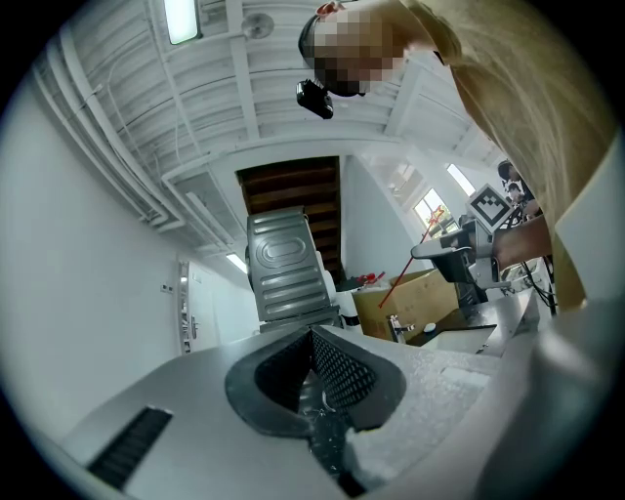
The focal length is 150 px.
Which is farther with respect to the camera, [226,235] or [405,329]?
[226,235]

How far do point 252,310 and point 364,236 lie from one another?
4.280 m

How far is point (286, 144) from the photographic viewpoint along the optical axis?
1.275m

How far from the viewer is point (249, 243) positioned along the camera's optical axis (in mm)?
1037

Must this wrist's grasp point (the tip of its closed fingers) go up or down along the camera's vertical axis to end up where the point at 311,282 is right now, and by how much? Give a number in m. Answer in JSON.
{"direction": "down", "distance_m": 0.157}

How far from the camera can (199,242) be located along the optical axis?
2.281m

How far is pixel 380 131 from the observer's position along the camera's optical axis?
1587mm

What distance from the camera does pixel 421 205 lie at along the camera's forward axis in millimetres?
2792

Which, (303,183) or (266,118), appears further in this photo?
(303,183)

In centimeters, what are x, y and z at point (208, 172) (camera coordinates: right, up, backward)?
(-112.6, 85.0, -127.7)

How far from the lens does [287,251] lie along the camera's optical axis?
1043 millimetres

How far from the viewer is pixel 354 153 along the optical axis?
156.7 cm

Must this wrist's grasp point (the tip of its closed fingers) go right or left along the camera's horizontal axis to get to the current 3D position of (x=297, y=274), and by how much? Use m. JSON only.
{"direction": "left", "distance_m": 0.116}

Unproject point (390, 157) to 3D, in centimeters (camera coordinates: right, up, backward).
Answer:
(107.5, 131.4, -172.7)

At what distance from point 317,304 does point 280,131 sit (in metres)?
1.759

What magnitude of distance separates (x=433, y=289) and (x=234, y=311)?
3795mm

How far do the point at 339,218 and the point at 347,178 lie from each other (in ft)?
1.921

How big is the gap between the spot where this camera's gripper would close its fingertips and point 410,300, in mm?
799

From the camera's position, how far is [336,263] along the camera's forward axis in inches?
104.80

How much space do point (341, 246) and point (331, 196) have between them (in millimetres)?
930

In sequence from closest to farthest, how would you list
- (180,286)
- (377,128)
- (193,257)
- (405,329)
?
(405,329)
(377,128)
(180,286)
(193,257)

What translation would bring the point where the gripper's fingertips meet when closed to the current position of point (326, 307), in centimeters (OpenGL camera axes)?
(7.8, -30.9, -80.7)

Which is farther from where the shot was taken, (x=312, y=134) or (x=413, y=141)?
(x=413, y=141)

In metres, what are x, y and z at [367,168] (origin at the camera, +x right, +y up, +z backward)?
(0.605, 0.925, -1.464)

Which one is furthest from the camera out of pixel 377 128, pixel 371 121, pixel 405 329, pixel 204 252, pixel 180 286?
pixel 204 252

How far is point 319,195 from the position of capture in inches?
75.98

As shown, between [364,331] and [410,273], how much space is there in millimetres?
647
